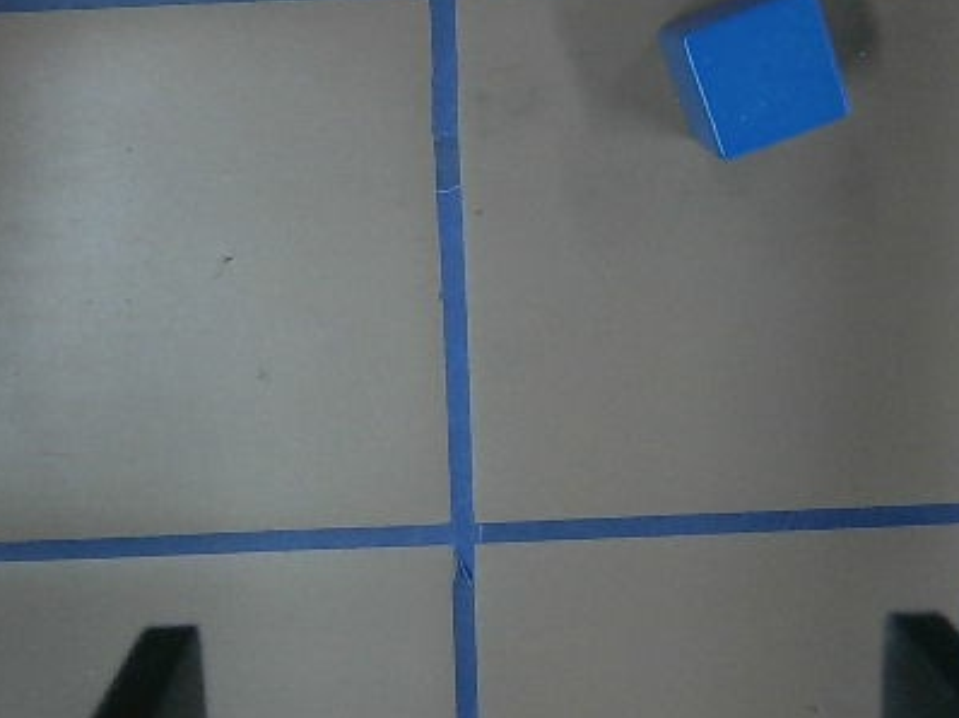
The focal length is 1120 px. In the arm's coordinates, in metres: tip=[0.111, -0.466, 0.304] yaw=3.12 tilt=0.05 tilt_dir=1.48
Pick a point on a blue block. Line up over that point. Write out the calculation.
Blue block: pixel (750, 61)
Going straight down, the gripper lands at: (485, 256)
Gap right in the image ~ 0.093 m
Gap up in the image ~ 0.079 m
Image right, in the arm's axes = (cos(yaw), sin(yaw)) = (cos(3.12), sin(3.12)) = (-1.000, 0.022)
Image up, in the arm's axes = (-sin(yaw), cos(yaw)) = (-0.022, -1.000)
Move = gap right * image right + gap up * image up = 0.093 * (-1.000, 0.022) + 0.079 * (-0.022, -1.000) = (-0.095, -0.077) m
New position = tip + move = (0.111, -0.466) + (-0.095, -0.077) = (0.016, -0.543) m
Length of the move = sqrt((-0.095)**2 + (-0.077)**2) = 0.122 m
Lined up to begin with (within 0.02 m)? 0.122 >= 0.02, so no
